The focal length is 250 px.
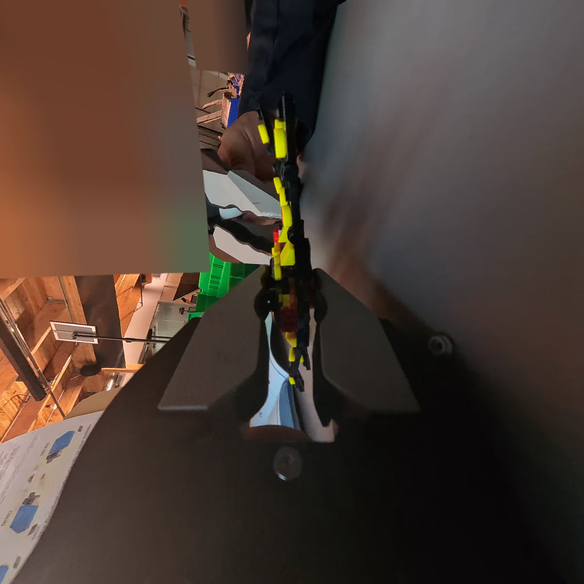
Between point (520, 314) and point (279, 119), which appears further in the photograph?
point (279, 119)

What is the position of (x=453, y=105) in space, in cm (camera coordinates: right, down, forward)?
(6.7, -7.7, 10.1)

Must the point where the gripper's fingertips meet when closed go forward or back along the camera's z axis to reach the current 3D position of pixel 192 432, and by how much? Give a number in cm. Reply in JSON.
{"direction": "back", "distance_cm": 9.3}

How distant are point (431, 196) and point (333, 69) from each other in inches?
8.45

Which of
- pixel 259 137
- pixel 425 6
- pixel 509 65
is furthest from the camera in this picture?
pixel 259 137

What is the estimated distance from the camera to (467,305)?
0.274 ft

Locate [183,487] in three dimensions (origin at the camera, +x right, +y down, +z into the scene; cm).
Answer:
(-2.0, 3.7, 4.6)

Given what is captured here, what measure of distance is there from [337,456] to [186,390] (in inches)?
1.69

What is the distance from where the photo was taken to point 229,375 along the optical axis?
0.237ft

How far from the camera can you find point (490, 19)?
0.09m

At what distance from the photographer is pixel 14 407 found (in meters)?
4.02

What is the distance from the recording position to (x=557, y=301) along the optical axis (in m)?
0.06

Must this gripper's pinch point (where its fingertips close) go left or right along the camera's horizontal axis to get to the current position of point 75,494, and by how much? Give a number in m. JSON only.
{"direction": "left", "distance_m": 0.043}

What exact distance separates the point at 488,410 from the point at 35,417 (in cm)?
637.2

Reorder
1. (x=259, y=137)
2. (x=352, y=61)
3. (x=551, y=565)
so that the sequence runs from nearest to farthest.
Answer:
1. (x=551, y=565)
2. (x=352, y=61)
3. (x=259, y=137)

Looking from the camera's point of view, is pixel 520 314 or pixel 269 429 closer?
pixel 520 314

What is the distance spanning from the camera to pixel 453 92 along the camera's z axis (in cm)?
10.1

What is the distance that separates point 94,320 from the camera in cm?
499.5

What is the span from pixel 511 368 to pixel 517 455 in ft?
0.07

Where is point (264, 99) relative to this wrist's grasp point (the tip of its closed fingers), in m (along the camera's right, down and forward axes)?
(-0.027, -0.179, 0.094)

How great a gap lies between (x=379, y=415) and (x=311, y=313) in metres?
0.14

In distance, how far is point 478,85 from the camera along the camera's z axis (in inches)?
3.61

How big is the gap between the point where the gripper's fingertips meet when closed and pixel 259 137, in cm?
16.6

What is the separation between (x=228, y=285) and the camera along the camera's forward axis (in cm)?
39.7

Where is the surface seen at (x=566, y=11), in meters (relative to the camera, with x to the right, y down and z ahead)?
(0.078, -0.080, 0.069)

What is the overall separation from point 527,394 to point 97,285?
5.85 meters
